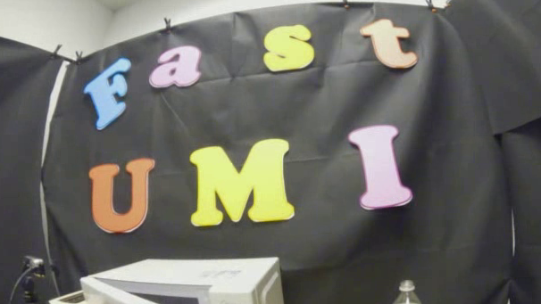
> Say the depth of the surface at (251, 223). Answer in inches.
33.0 in
> what is distance of the surface at (276, 224) to the camera
Answer in inches.
32.3 in
> Can you tell how far the surface at (183, 23) is from the camera (inches)?
44.0 in
> Estimate the distance that separates the surface at (354, 63) and the surface at (378, 152). Answer in inches.
14.7 in
> How far does the surface at (378, 152) lie from the point of view of this shot (inches)?
32.3 in
